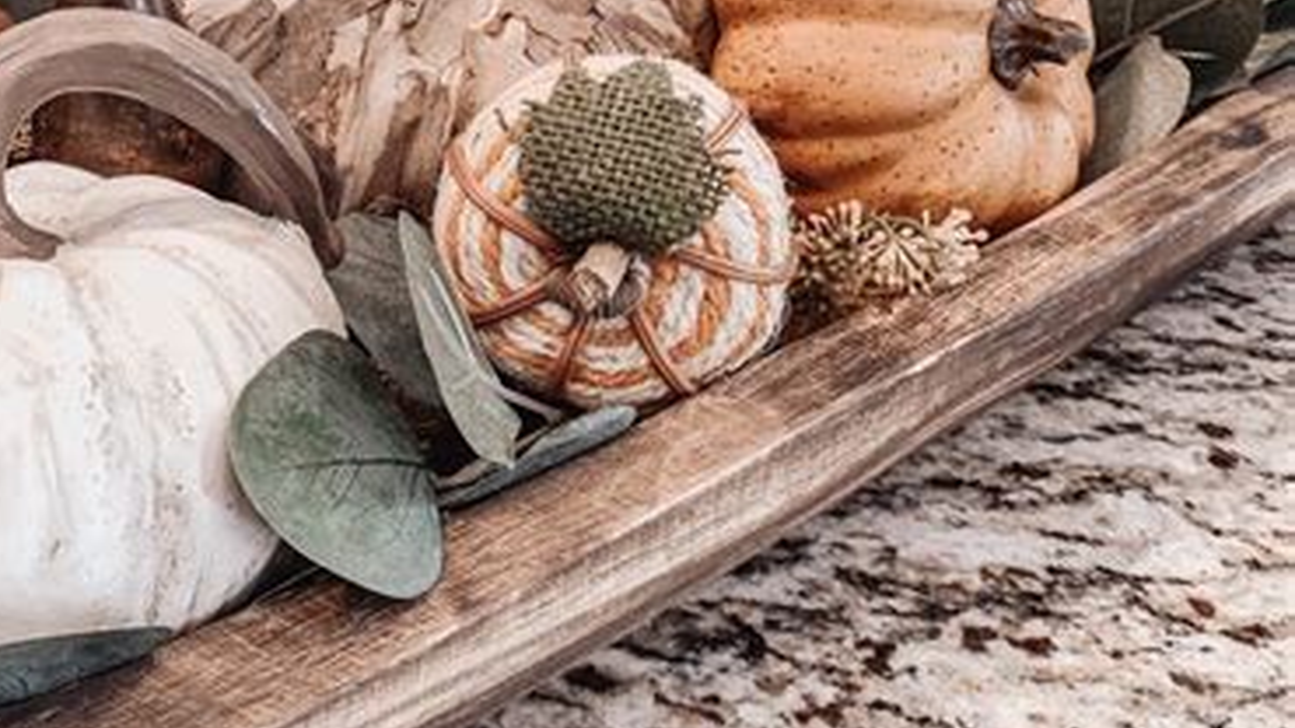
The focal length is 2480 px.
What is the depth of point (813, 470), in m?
0.653
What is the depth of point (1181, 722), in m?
0.629
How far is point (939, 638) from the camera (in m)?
0.659
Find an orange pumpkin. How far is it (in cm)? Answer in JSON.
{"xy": [908, 33], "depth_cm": 73.4}
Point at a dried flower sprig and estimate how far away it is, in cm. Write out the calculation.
Position in the image: (880, 257)
Edge pixels: (796, 271), (988, 236)
Size in the image = √((988 - 796)² + (271 - 236)²) = 195 px
Actual size ≈ 5.5 cm
Depth = focal length × actual size / size in the image = 2480 × 5.5 / 195 = 69.9 cm
